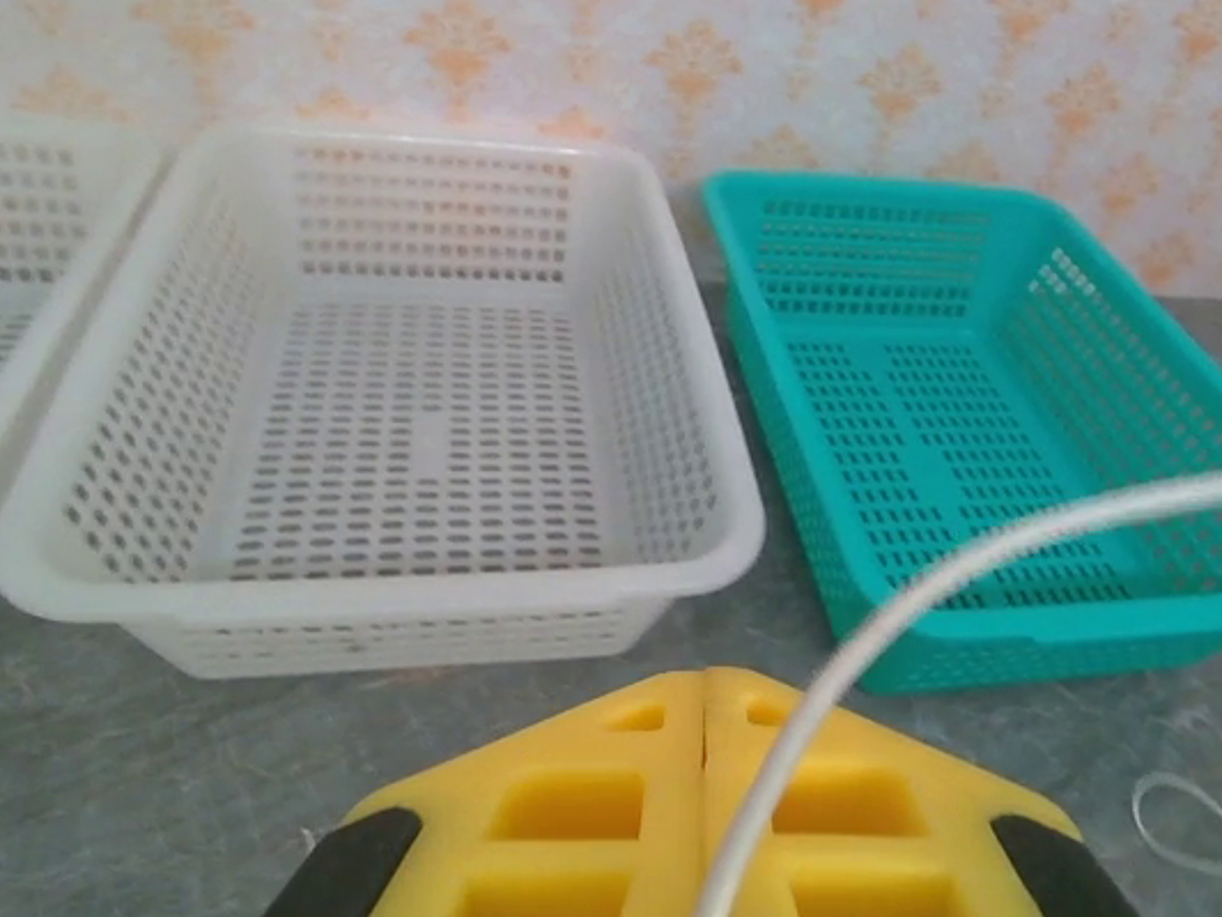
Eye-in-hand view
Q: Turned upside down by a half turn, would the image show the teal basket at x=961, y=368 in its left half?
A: Yes
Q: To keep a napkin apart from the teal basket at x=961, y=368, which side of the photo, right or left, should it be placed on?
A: Left
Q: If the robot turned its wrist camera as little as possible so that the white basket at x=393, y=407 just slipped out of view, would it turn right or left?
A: Right
